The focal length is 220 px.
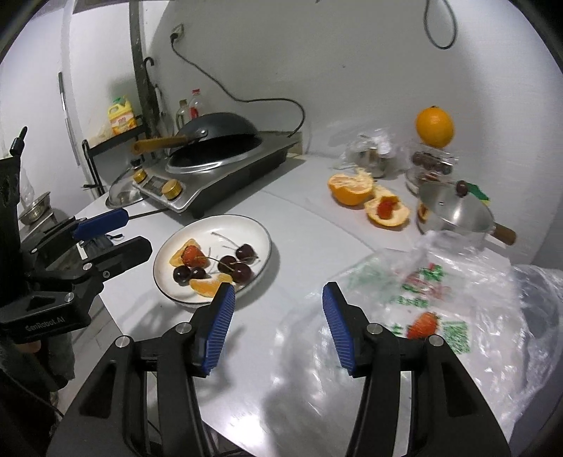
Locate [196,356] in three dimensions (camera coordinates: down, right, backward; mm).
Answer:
(46, -30, -64)

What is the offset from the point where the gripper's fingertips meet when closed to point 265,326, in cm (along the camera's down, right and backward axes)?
(7.8, -1.7, -11.1)

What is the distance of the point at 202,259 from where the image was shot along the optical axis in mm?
300

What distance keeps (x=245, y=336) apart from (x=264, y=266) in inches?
3.56

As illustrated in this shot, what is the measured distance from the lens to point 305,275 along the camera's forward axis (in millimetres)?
298

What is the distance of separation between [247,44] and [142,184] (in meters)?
0.586

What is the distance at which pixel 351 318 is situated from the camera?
0.275 feet

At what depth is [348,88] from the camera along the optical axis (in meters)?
0.500

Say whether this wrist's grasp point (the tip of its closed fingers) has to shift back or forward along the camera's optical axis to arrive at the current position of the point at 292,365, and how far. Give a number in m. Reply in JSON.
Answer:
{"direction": "forward", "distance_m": 0.068}

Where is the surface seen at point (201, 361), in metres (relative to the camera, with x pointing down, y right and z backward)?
(0.046, -0.027, -0.063)

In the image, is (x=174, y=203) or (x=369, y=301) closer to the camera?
(x=369, y=301)

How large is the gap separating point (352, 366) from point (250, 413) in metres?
0.172

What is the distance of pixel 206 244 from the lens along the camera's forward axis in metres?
0.358

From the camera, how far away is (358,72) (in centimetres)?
45.4

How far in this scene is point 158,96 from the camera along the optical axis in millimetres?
865

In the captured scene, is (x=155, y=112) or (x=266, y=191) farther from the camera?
(x=155, y=112)

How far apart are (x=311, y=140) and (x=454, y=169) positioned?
0.452 meters

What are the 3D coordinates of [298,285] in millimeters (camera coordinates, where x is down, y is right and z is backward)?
(75, 26, -285)

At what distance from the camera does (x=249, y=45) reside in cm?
54.3

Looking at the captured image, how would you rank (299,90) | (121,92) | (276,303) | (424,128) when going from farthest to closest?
1. (121,92)
2. (299,90)
3. (424,128)
4. (276,303)

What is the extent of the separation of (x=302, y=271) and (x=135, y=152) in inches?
14.60

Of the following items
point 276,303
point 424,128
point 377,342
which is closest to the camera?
point 377,342

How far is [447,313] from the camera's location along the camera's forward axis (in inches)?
8.15

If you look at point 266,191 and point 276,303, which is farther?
point 266,191

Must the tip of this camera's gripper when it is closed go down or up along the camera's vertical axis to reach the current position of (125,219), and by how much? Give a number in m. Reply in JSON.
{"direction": "up", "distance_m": 0.047}

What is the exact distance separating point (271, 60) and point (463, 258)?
0.735 metres

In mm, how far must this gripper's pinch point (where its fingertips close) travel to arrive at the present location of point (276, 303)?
149
